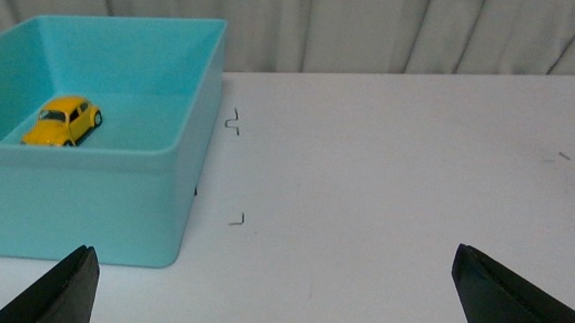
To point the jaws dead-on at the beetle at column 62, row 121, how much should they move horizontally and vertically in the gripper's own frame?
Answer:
The sideways and vertical offset from the gripper's axis to the beetle at column 62, row 121 is 18 cm to the left and 13 cm down.
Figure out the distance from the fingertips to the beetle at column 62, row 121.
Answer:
The fingertips are 41 cm from the beetle at column 62, row 121.
